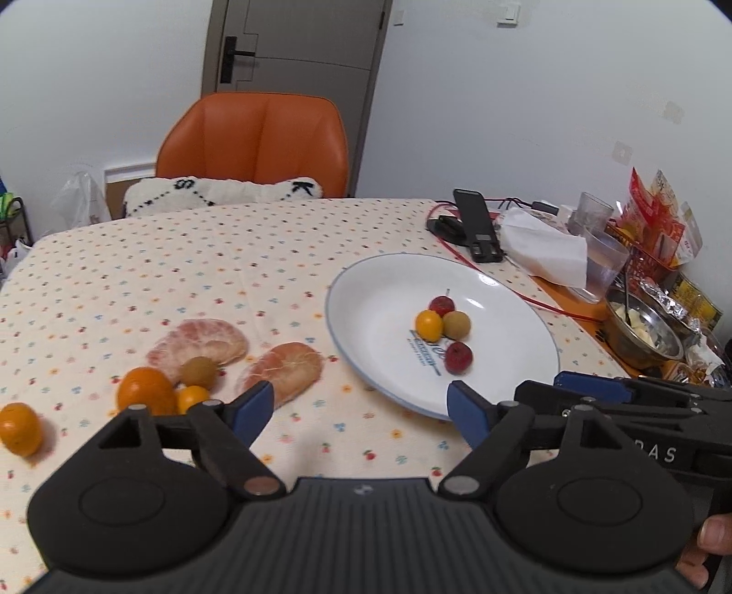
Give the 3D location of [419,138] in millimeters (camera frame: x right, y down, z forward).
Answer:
(244, -724, 1336)

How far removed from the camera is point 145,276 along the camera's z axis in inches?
12.11

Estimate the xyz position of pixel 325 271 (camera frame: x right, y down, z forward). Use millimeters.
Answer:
(-39, -37, 364)

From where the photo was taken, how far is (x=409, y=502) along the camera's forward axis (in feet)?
0.180

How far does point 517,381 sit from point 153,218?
49.3 cm

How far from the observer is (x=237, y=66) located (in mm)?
1191

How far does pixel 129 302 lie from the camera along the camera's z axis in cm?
27.4

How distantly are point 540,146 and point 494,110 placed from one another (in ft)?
0.751

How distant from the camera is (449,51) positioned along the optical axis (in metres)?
1.039

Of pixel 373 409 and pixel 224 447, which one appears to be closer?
pixel 224 447

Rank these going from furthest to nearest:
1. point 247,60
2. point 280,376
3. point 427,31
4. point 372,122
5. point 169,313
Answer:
point 372,122 → point 247,60 → point 427,31 → point 169,313 → point 280,376

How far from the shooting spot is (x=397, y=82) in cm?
136.9

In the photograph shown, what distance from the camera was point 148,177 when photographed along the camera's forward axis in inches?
49.98

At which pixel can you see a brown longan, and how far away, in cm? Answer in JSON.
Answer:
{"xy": [456, 324], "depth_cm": 29.4}

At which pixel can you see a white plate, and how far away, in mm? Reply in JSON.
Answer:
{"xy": [380, 301], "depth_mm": 319}

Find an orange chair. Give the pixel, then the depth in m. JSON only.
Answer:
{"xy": [256, 137], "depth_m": 0.732}

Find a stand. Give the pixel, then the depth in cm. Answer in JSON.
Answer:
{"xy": [477, 224], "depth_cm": 47.1}

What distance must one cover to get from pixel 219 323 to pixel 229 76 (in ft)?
4.956

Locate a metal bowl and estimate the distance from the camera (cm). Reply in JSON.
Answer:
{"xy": [644, 329], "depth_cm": 36.6}

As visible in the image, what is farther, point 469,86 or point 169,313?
point 469,86

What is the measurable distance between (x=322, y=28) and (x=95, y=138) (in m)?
1.189

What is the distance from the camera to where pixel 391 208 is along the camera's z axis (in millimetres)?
559

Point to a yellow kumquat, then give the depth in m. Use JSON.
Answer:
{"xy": [429, 324], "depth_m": 0.290}
